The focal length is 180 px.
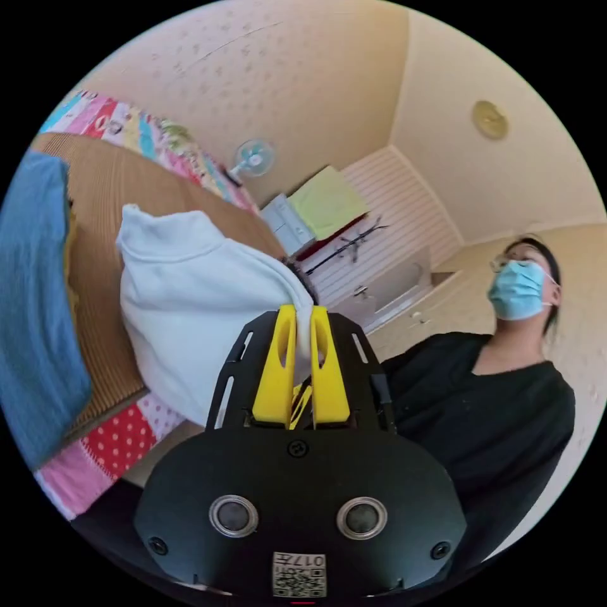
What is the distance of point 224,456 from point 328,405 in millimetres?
43

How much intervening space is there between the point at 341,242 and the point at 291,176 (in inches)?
61.65

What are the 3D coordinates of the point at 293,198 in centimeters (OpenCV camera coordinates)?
(-23.2, -214.1, 304.8)

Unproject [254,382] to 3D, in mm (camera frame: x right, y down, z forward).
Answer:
(-22, 31, 73)

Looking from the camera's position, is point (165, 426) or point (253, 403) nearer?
point (253, 403)

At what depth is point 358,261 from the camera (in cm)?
334.3

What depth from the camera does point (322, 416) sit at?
0.062 metres

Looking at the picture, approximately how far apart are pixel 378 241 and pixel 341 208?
99.5cm

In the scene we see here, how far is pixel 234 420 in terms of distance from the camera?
0.058 m

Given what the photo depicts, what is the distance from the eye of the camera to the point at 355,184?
119.77 inches

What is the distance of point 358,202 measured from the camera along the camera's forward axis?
2.840m

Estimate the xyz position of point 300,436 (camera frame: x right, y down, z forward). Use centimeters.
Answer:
(-0.2, 4.1, 4.9)

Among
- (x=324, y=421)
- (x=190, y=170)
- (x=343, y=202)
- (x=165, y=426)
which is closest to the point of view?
(x=324, y=421)

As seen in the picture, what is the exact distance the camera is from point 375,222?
124.77 inches

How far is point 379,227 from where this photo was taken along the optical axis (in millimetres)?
3186

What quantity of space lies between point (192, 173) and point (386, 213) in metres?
3.435

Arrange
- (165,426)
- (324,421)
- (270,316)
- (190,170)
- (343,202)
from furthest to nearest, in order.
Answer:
(343,202), (190,170), (165,426), (270,316), (324,421)

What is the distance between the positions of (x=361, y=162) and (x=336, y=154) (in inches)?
28.78

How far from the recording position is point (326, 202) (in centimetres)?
293.7

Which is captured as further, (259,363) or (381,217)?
(381,217)

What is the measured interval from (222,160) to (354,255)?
2.729 m

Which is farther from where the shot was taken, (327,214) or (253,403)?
(327,214)

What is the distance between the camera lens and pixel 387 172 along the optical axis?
2.801 m
